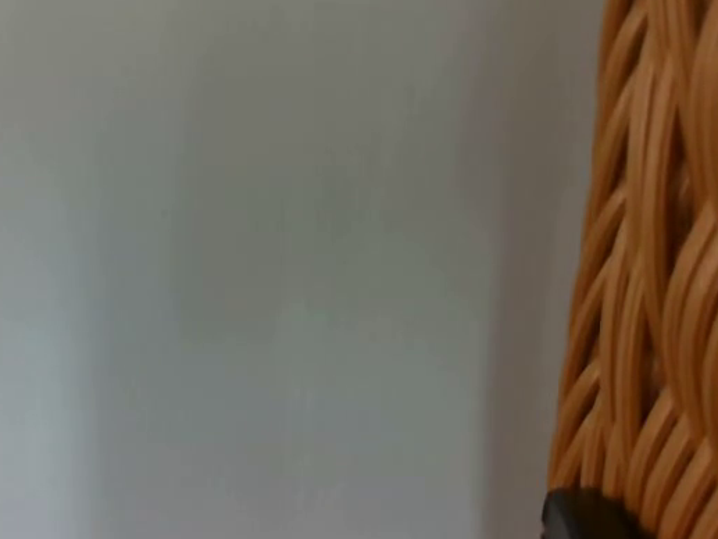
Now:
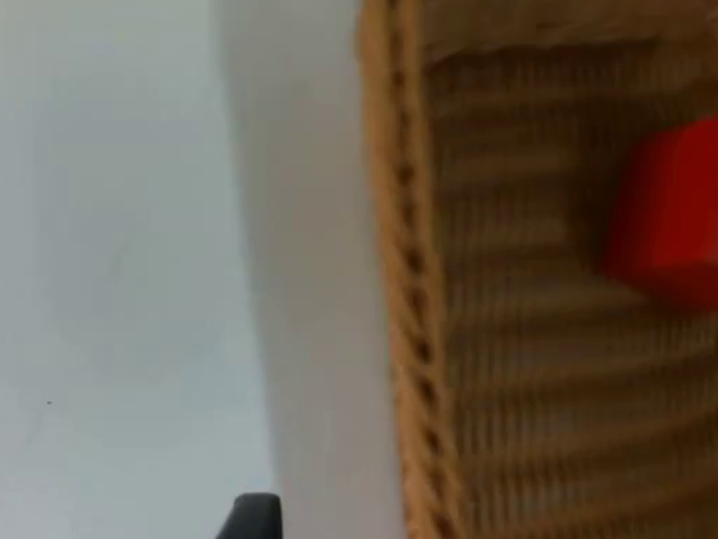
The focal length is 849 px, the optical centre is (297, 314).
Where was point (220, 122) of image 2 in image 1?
out of view
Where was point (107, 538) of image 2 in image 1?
out of view
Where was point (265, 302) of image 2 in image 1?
out of view
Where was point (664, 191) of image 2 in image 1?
out of view
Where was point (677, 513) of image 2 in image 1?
out of view
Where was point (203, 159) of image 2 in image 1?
out of view
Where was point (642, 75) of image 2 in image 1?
out of view
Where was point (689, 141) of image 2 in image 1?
out of view
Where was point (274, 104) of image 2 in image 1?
out of view
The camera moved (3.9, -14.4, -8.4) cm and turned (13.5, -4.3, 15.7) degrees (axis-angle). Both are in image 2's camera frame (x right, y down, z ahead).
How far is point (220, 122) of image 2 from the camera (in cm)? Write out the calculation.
Match in image 1: out of view, so can't triangulate
Depth by eye ≈ 28.1 cm
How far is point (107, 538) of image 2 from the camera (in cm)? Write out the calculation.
Match in image 1: out of view, so can't triangulate
Depth by eye ≈ 27.1 cm
